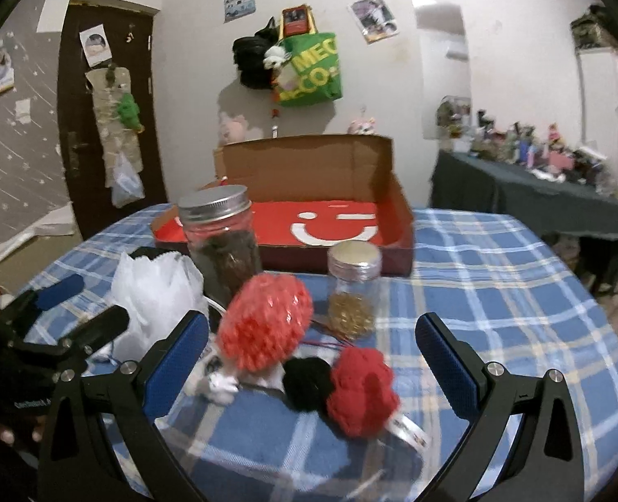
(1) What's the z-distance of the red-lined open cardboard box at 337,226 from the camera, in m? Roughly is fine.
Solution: 0.41 metres
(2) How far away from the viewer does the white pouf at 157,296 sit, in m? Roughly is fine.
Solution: 0.15 metres
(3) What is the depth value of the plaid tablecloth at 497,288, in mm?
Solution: 236 millimetres
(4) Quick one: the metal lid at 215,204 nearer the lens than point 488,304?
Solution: Yes
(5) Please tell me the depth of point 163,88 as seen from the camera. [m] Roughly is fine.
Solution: 1.27 metres
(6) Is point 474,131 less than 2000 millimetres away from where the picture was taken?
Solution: Yes
